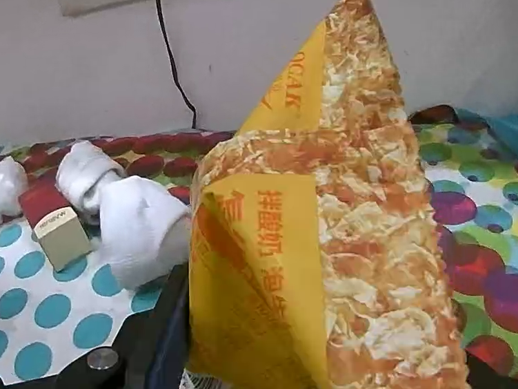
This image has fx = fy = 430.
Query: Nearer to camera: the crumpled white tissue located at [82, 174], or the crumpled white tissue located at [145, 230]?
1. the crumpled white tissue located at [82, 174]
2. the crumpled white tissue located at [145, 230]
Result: 2
